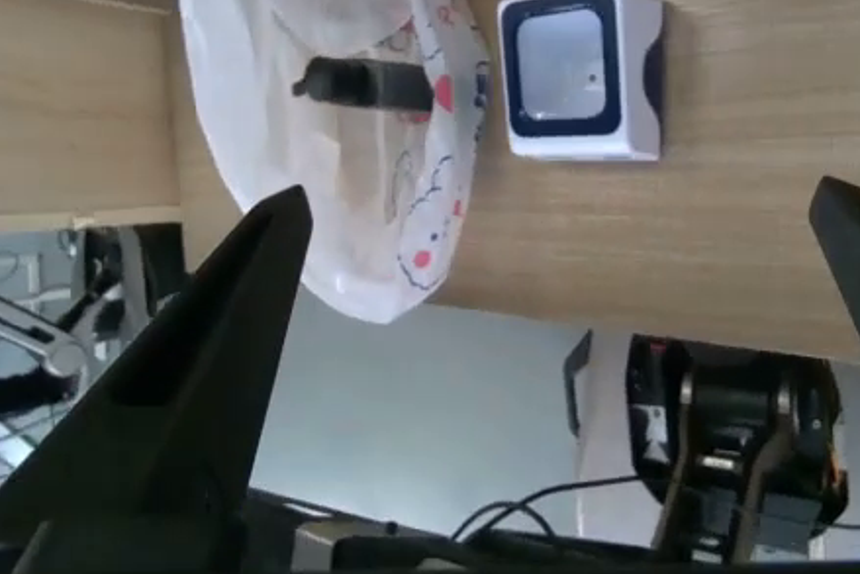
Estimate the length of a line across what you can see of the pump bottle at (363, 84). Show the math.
Real span ≈ 3.5 cm
Opposite edges: (361, 106), (366, 59)
Apparent span = √((366 − 361)² + (106 − 59)²) = 47 px
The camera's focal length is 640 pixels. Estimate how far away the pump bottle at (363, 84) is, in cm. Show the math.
Distance from the camera = focal length × real span / apparent span = 640 × 3.5 / 47 = 47.7 cm
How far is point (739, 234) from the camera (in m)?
0.401
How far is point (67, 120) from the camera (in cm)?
73.4
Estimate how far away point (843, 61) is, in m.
0.359
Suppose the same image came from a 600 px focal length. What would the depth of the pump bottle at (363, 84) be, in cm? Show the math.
Distance from the camera = focal length × real span / apparent span = 600 × 3.5 / 47 = 44.7 cm
